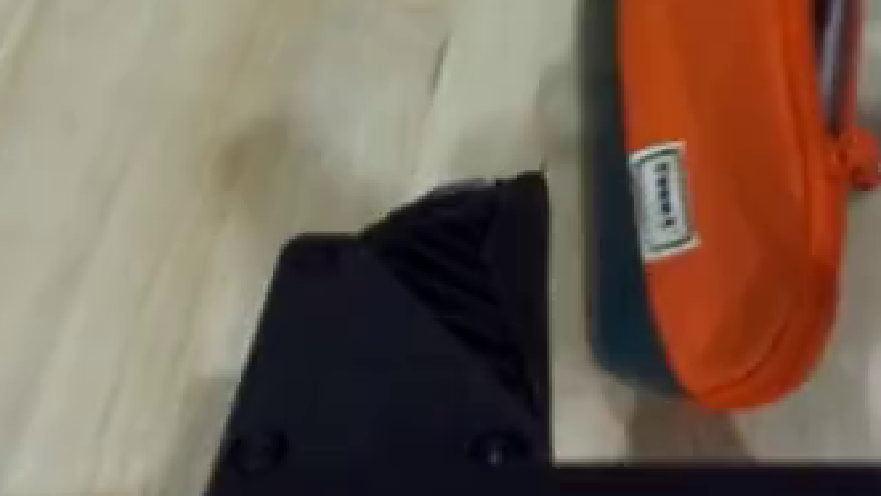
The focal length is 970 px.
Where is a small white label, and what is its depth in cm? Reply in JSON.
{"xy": [656, 160], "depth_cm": 31.9}
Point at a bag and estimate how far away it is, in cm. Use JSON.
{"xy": [733, 152], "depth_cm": 29.6}
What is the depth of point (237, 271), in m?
0.31
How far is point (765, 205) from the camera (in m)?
0.29
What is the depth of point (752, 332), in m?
0.29
